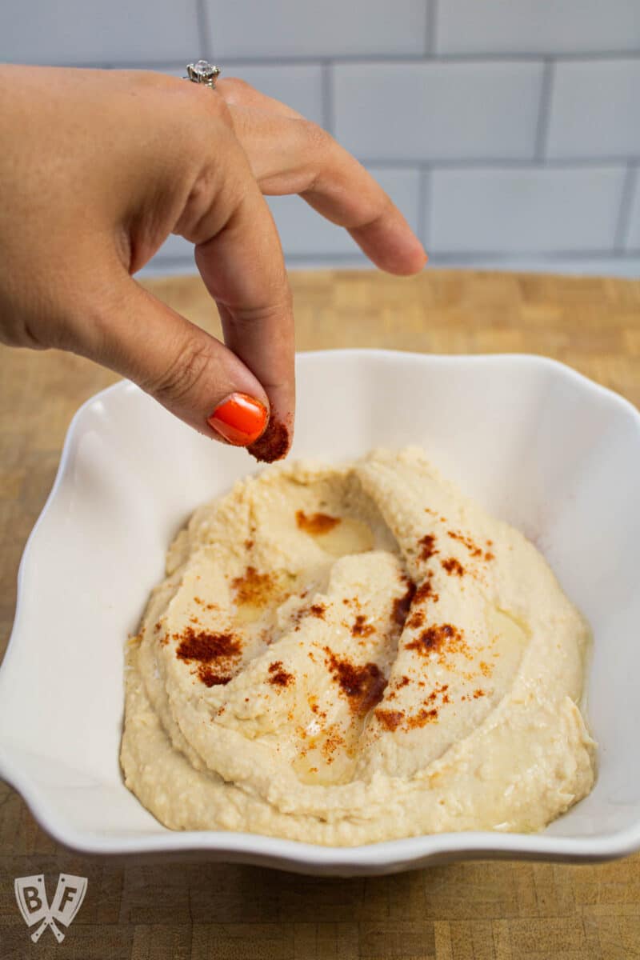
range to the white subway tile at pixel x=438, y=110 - 100.2 cm.
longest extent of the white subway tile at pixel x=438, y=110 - 14.8 cm.
